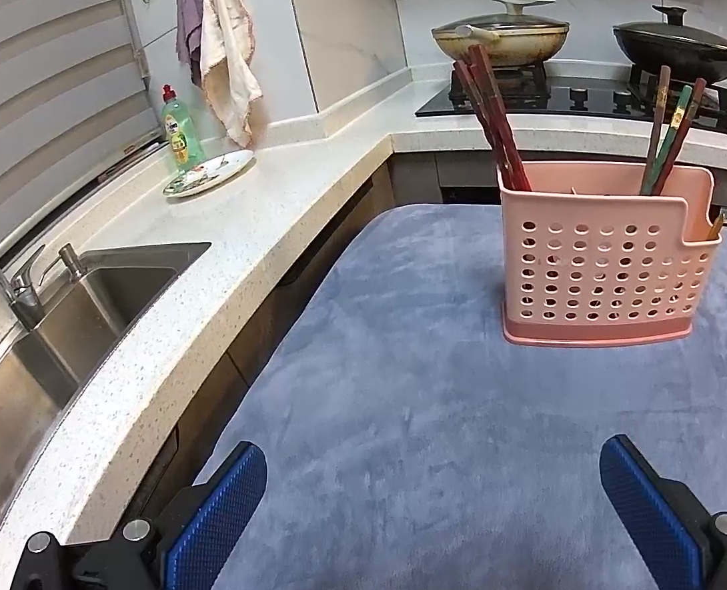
(1) Pixel [273, 118] vs the pink perforated utensil holder @ [601, 267]: is the first one farther from the camera?
Solution: Yes
(2) Give me the range from the camera to the blue-grey plush cloth @ [428, 421]. Report lengths in inches. Leave out the unit.
Solution: 11.9
(3) What's the z-distance of pixel [325, 140] from the camera? Report lengths in inches. Leave out the unit.
Solution: 31.0
(4) Distance of pixel [551, 328] from the lens? Report lengths in inches. Leave out the unit.
Solution: 12.7
(5) Could you work out the distance between the blue-grey plush cloth @ [428, 421] and the pink perforated utensil holder @ [601, 267]? Report lengths in inches. Leave out the unit.
Solution: 7.0
(6) Give me the direct distance from pixel [273, 118] to pixel [718, 449]. Report lengths in inches. Leave out the unit.
Solution: 35.5
